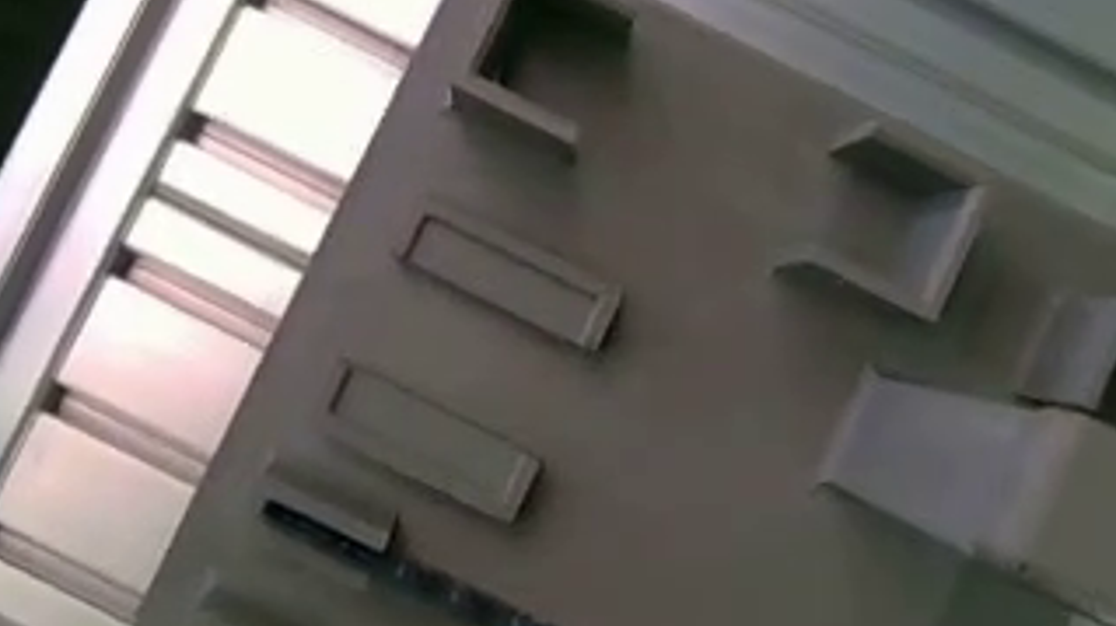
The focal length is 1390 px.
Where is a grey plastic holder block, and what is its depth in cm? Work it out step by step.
Position in the image: (1047, 494)
Endpoints: (980, 558), (1052, 411)
Apparent size = sqrt((1052 - 980)^2 + (558 - 411)^2) = 164 px
Actual size ≈ 2.7 cm
Distance = focal length * actual size / apparent size = 1390 * 2.7 / 164 = 22.9 cm
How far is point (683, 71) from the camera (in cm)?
36.2
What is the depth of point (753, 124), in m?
0.36
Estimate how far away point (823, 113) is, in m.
0.36
